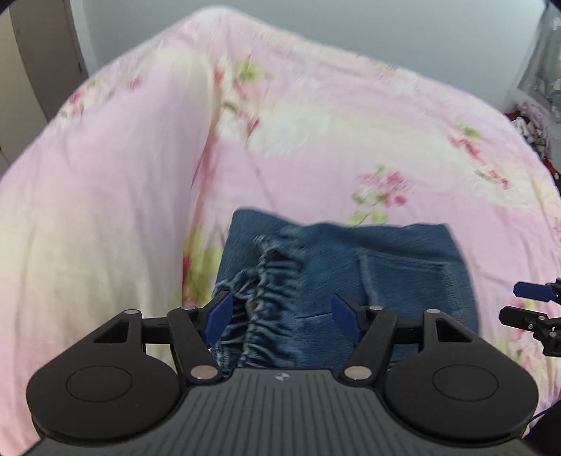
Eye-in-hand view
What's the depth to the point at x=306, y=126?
about 44.7 centimetres

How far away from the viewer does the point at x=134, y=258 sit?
about 19.9 centimetres

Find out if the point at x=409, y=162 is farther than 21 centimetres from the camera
yes

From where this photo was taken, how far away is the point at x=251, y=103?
about 47.9 centimetres

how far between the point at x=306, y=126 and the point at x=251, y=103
about 13.1 centimetres

